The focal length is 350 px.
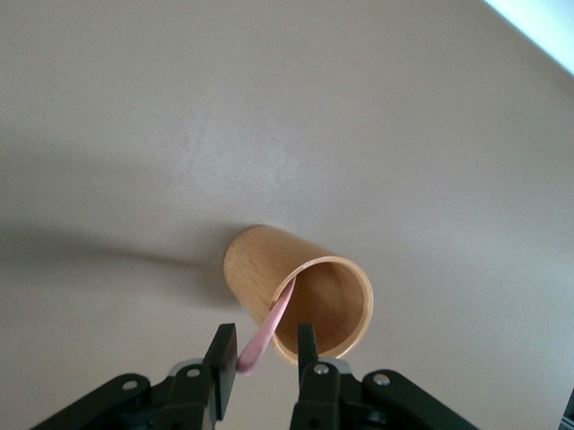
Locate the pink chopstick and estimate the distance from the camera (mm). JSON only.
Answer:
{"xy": [270, 327], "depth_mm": 186}

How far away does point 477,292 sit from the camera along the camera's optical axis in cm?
47.6

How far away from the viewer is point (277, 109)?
1.070 feet

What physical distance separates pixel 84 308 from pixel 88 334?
0.078ft

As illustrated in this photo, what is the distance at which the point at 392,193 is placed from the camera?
1.290 feet

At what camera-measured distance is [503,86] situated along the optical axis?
43.1 centimetres

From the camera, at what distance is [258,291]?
0.815 feet

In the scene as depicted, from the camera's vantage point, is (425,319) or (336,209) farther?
(425,319)

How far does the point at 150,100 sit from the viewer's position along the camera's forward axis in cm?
28.4

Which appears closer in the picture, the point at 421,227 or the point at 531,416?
the point at 421,227

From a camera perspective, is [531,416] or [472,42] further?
[531,416]

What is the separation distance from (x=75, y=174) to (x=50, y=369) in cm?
16.6

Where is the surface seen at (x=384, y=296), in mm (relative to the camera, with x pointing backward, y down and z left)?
(-414, 95, -114)

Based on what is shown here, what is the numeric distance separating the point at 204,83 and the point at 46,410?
30.9 cm

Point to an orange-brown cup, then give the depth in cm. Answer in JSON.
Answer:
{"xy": [300, 300], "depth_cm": 32.3}

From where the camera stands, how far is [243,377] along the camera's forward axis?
0.359m

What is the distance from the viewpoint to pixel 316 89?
337 mm

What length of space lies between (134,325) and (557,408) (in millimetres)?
718

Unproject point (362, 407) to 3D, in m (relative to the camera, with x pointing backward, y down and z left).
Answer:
(-0.105, 0.058, -0.022)
